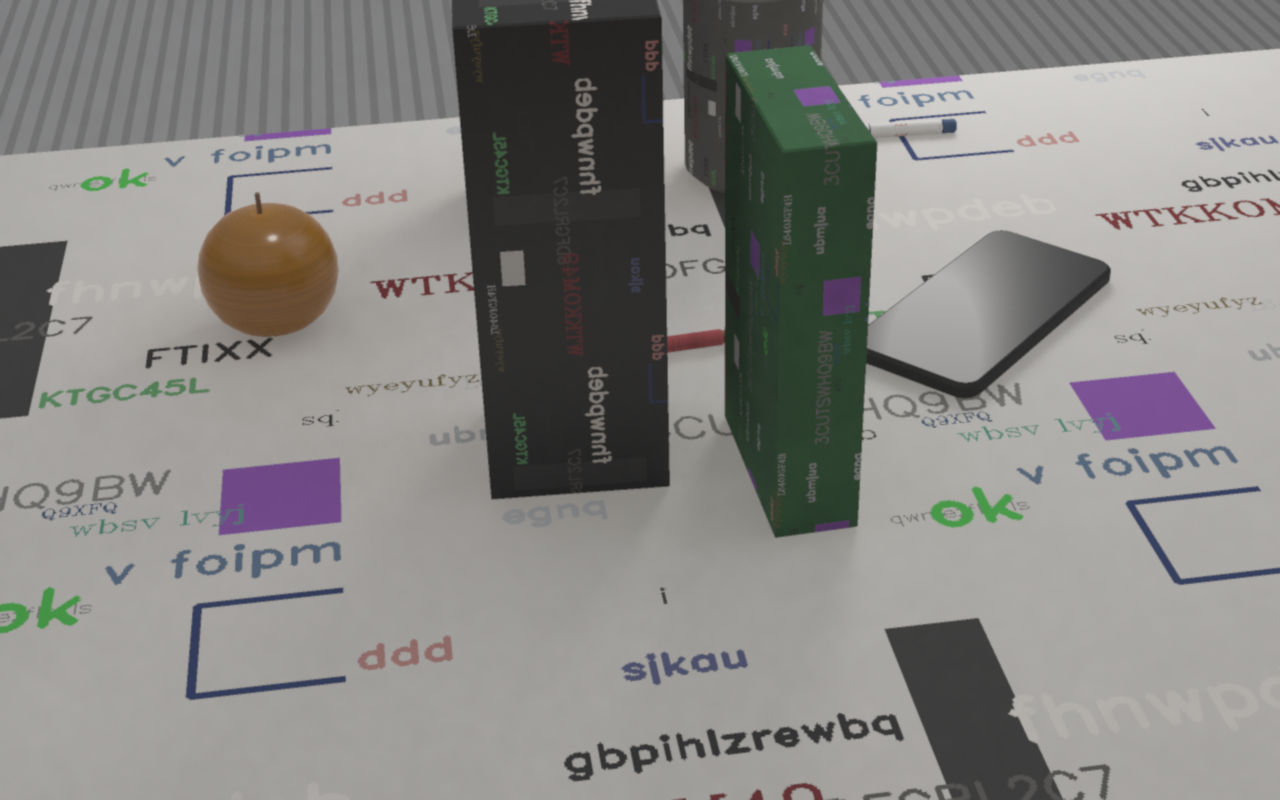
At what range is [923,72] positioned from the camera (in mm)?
3101

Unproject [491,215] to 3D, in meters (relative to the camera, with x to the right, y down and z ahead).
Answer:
(-0.056, -0.070, 0.707)

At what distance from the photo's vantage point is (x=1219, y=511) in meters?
0.763

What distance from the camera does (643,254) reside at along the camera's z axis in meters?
0.723

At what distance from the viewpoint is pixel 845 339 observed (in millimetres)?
707

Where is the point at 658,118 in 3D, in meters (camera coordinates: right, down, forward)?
(0.007, -0.104, 0.692)

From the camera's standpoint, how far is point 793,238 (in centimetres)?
67.9

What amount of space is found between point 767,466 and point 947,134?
0.381 metres

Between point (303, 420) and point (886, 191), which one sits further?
point (886, 191)

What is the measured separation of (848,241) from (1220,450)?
22.1 cm

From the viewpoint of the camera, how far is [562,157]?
2.286 ft

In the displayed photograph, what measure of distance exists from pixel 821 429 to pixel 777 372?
0.109 feet

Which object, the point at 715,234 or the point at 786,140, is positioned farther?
the point at 715,234

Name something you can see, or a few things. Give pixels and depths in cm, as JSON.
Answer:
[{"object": "box", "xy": [567, 240], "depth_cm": 71.6}]

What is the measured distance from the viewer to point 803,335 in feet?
2.306

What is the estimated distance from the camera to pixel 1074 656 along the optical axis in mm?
691

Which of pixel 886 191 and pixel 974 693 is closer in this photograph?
pixel 974 693

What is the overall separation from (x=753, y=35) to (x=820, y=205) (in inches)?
11.73
